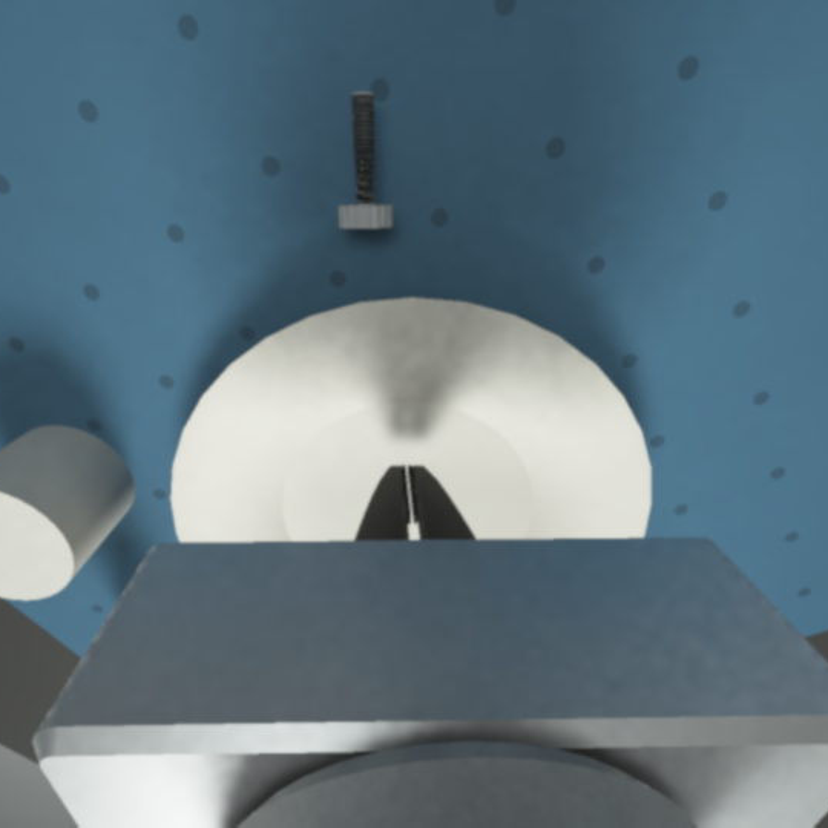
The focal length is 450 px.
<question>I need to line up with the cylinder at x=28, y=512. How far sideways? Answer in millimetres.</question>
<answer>Left: 111 mm.</answer>
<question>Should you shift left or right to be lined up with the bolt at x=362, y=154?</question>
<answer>Left.</answer>
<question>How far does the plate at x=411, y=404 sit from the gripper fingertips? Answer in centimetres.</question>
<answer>Approx. 2 cm.</answer>
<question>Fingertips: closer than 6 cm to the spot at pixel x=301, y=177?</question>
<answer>No.</answer>
